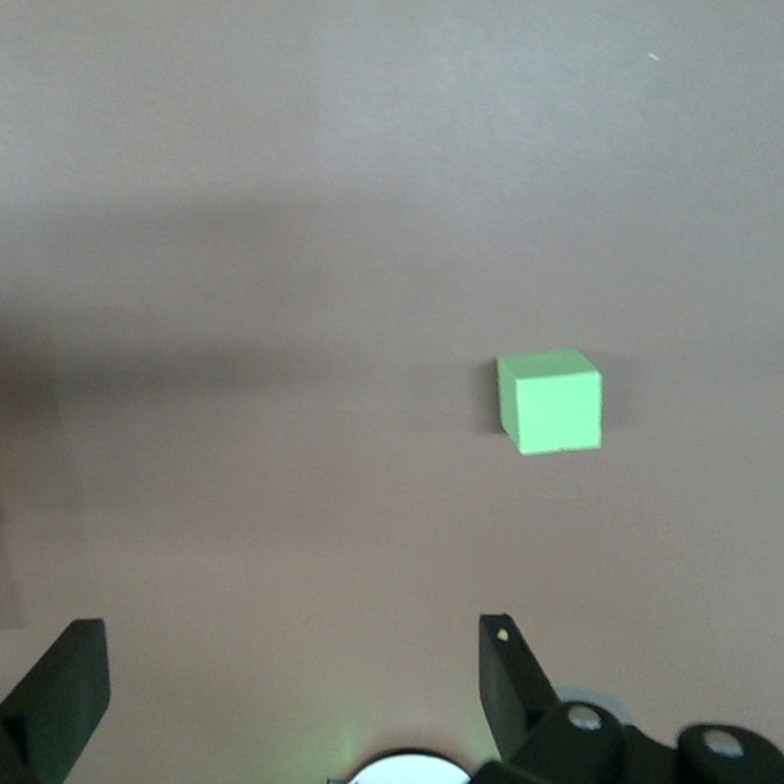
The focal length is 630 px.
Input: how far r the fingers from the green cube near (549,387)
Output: 33.7 cm.
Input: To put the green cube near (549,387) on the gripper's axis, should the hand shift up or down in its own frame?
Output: Up.
